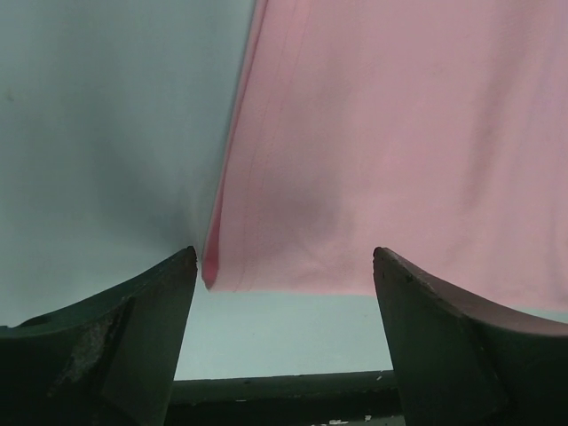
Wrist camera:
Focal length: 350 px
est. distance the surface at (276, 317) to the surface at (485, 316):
12 cm
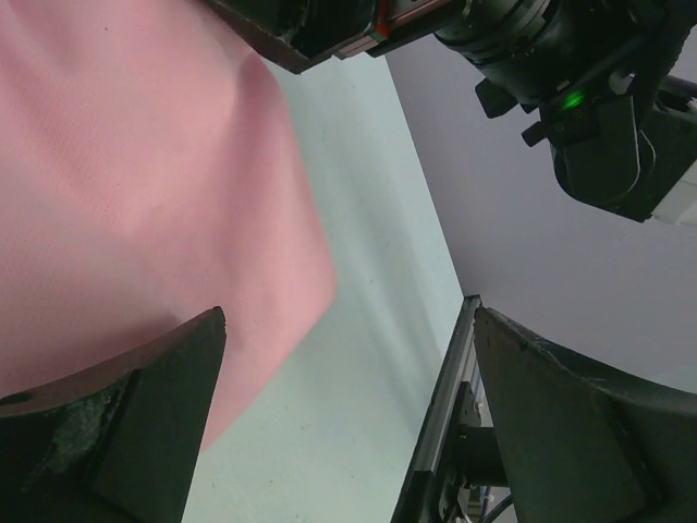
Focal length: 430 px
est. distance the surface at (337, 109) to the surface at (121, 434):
36 cm
